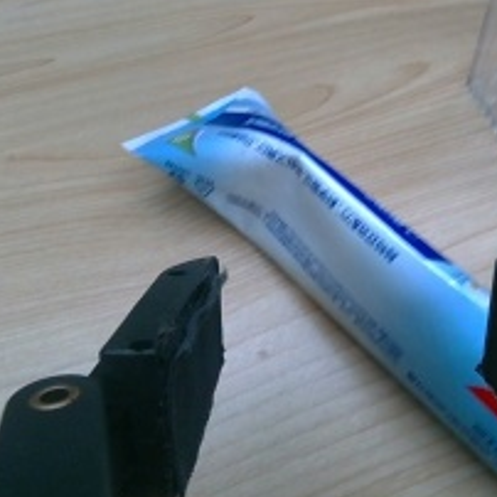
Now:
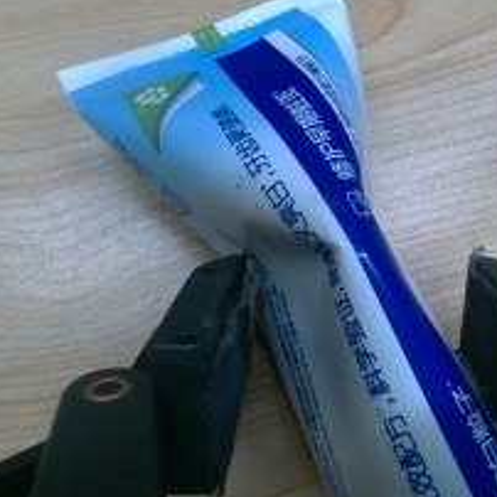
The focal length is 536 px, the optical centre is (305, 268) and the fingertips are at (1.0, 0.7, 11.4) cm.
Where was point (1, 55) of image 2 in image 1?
[111, 128]
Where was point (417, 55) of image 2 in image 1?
[342, 111]
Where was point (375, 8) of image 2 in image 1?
[316, 92]
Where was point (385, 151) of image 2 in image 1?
[330, 155]
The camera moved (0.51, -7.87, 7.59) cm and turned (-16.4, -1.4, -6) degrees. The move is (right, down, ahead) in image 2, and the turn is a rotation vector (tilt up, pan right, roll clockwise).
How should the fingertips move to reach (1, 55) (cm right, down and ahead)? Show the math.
Match in image 1: (111, 128)
Lens distortion: small
Without the rotation = (111, 128) rotated by (16.4, 1.4, 6) degrees = (127, -75)
Shift in y = -75 - 55 = -130 px
Pixels from centre = -75 - 268 = -343 px
Depth = (focal length * move down - pixels from centre * move ahead) / shift = (536 * (-7.87) - (-343) * 7.59) / (-130) = (-4218.32 - (-2603.37)) / (-130) = -1614.95 / (-130) = 12.4 cm
Right of the camera = (x - centre x) * depth / focal length = (1 - 305) * 12.4 / 536 = -7.0 cm
Down from the camera = (y - centre y) * depth / focal length = (55 - 268) * 12.4 / 536 = -4.9 cm
From the fingertips = (right, down, depth) - fingertips = (-7.0, -4.9, 12.4) - (1.0, 0.7, 11.4) = (-8.0, -5.6, 1.0) cm
If I closed now, would that point be between the fingertips? no
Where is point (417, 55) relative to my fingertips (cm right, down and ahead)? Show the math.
Match in image 1: (342, 111)
Lens distortion: small
Without the rotation = (342, 111) rotated by (16.4, 1.4, 6) degrees = (389, -70)
Shift in y = -70 - 55 = -125 px
Pixels from centre = -70 - 268 = -338 px
Depth = (focal length * move down - pixels from centre * move ahead) / shift = (536 * (-7.87) - (-338) * 7.59) / (-125) = (-4218.32 - (-2565.42)) / (-125) = -1652.9 / (-125) = 13.2 cm
Right of the camera = (x - centre x) * depth / focal length = (417 - 305) * 13.2 / 536 = 2.8 cm
Down from the camera = (y - centre y) * depth / focal length = (55 - 268) * 13.2 / 536 = -5.2 cm
From the fingertips = (right, down, depth) - fingertips = (2.8, -5.2, 13.2) - (1.0, 0.7, 11.4) = (1.8, -5.9, 1.8) cm
If I closed now, would that point be between the fingertips? no
